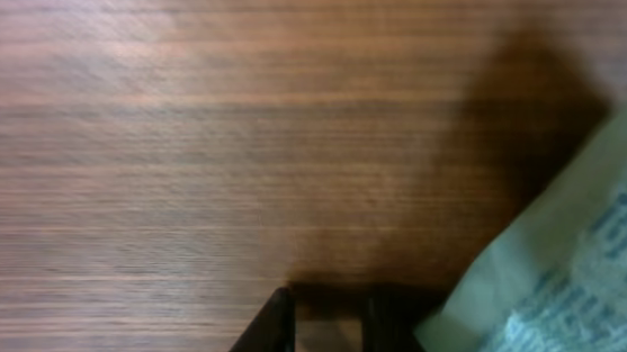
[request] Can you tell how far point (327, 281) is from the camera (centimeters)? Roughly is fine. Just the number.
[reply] 10
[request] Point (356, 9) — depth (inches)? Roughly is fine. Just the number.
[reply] 3
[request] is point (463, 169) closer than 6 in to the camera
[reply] Yes
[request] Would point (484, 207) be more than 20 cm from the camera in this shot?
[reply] No
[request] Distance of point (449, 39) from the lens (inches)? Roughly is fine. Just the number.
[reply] 3
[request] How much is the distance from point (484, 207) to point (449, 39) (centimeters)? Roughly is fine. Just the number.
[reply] 4
